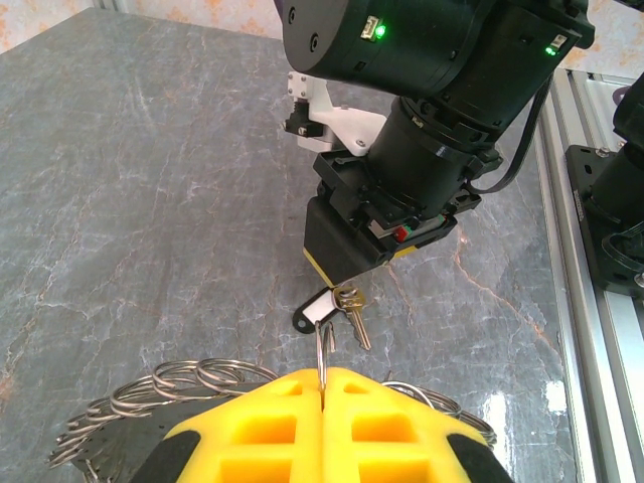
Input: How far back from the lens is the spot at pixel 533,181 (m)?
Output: About 0.414 meters.
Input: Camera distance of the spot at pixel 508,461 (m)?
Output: About 0.239 meters.
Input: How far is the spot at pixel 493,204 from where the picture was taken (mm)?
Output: About 387 millimeters.
